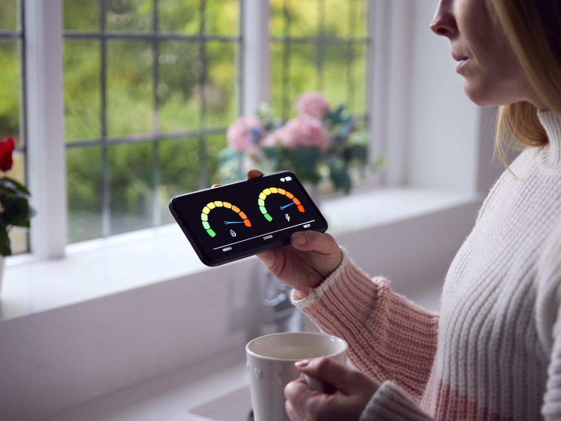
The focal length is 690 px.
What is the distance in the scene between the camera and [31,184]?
4.70 ft

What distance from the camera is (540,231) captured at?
2.18ft

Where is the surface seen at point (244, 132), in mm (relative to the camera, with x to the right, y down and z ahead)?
(-90, -195, 1751)

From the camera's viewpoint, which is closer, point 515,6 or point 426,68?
point 515,6

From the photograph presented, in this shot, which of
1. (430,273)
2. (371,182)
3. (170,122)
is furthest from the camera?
(371,182)

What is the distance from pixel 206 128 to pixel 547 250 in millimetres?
1310

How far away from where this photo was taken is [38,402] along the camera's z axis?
3.67 feet

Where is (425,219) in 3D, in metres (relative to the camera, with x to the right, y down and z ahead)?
(0.42, 0.03, 2.01)

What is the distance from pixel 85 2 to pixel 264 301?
28.8 inches

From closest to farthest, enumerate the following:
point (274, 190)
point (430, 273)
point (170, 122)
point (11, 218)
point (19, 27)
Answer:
point (274, 190)
point (11, 218)
point (19, 27)
point (170, 122)
point (430, 273)

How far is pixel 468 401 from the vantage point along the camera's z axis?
28.3 inches

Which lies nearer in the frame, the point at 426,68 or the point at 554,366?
the point at 554,366

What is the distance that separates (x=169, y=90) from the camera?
1703 mm

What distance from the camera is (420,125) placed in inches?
94.7

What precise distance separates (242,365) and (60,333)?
1.23 feet

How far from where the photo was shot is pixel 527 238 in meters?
0.68

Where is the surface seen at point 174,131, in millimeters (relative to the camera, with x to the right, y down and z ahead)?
(-263, -195, 1740)

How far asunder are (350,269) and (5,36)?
849 millimetres

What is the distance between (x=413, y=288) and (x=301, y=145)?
520mm

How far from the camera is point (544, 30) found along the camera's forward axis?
65 centimetres

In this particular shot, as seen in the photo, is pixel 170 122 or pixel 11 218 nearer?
pixel 11 218

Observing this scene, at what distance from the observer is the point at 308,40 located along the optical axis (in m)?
2.08

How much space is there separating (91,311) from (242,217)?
0.41 m
